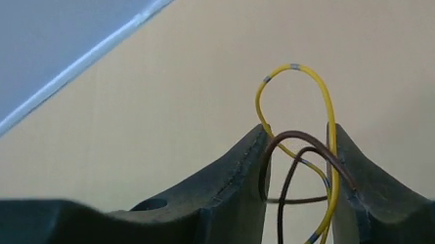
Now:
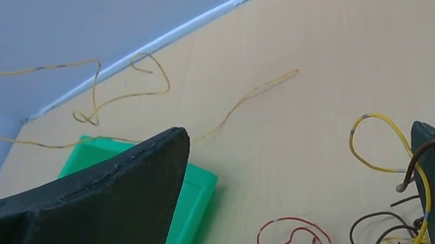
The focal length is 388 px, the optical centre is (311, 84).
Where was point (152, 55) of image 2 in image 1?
[54, 96]
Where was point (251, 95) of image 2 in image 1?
[167, 129]
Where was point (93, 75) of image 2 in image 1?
out of view
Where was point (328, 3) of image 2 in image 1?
[238, 8]
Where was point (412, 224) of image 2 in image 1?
out of view
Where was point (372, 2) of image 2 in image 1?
[285, 0]
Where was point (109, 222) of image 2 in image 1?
on the gripper
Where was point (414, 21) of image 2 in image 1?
[334, 16]
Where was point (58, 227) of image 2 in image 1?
on the gripper
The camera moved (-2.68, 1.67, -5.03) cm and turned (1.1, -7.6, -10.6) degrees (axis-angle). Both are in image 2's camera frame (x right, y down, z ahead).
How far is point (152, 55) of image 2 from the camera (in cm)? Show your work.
Match in image 1: (54, 96)
Lens distortion: too large to triangulate
Estimated depth: about 61.7 cm
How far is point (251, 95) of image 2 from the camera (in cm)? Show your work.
Match in image 1: (167, 129)
Lens distortion: small
Corrected for the turn = (167, 129) rotated by (-1.1, 7.6, 10.6) degrees = (216, 113)
Parallax in x = 216 - 251 = -35 px
Pixels from centre = 216 - 311 = -95 px
Depth = (focal length * move right - pixels from centre * move ahead) / parallax = (388 * (-2.68) - (-95) * (-5.03)) / (-35) = (-1039.84 - 477.85) / (-35) = -1517.69 / (-35) = 43.4 cm
